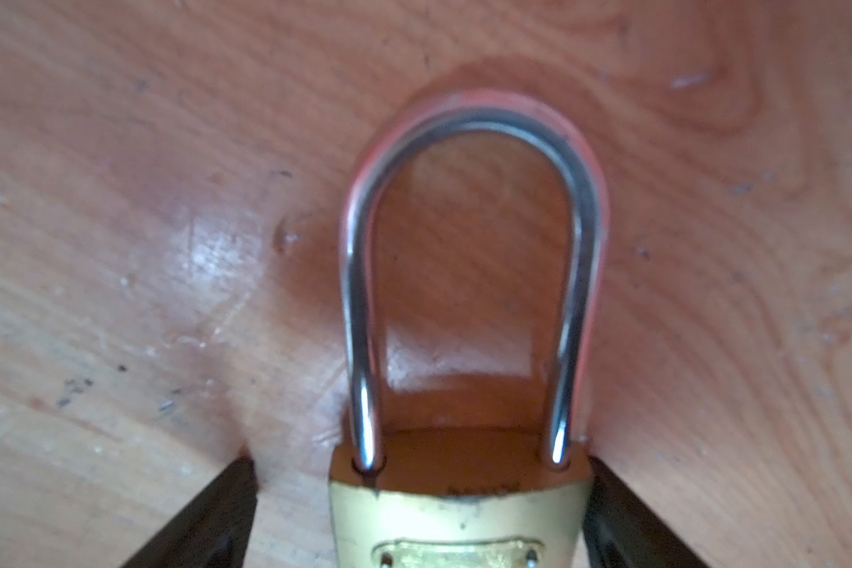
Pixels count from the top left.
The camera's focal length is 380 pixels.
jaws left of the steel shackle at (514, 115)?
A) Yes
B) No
A)

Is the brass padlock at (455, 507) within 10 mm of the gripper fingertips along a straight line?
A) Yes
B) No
B)

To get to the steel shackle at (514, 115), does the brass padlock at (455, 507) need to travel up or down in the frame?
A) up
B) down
A)

